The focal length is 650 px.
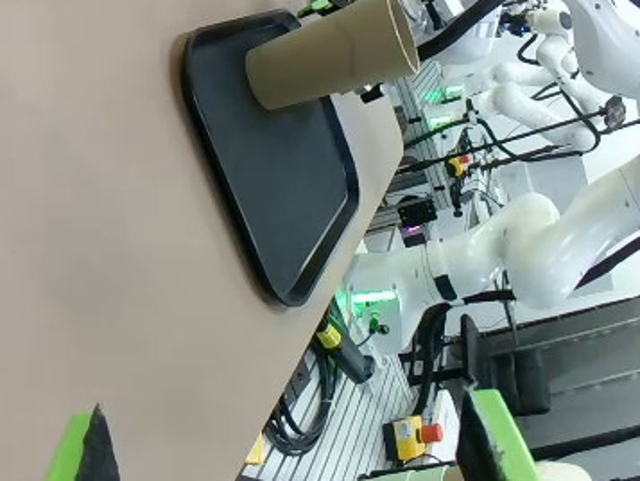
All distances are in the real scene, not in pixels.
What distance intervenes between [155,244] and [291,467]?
0.518m

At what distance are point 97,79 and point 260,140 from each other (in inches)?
10.32

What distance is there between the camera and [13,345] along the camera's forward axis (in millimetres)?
290

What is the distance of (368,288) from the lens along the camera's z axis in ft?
3.366

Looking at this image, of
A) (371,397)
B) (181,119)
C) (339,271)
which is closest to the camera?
(181,119)

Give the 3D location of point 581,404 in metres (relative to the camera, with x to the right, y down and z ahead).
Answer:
(1.474, 0.933, 3.399)

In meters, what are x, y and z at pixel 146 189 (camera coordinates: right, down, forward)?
(-0.121, -0.035, 0.443)

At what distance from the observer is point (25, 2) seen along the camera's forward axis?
0.359m

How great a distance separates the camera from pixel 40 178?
34.0cm

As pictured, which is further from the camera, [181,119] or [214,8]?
[214,8]

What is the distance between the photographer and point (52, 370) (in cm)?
31.2

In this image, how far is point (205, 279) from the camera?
0.484 m

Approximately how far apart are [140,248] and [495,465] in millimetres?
337

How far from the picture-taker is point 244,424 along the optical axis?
0.478 meters

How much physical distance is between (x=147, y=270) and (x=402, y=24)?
0.320 metres

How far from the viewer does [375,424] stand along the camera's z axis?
3.812 ft

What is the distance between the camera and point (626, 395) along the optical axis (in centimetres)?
340.3

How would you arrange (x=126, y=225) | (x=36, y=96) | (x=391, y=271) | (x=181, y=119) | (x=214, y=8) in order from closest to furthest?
(x=36, y=96)
(x=126, y=225)
(x=181, y=119)
(x=214, y=8)
(x=391, y=271)

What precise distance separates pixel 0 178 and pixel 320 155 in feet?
1.835

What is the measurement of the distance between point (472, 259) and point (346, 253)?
28.4 cm

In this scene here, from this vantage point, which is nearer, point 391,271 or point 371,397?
point 391,271

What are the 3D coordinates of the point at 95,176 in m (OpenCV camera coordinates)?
(-0.140, -0.039, 0.390)
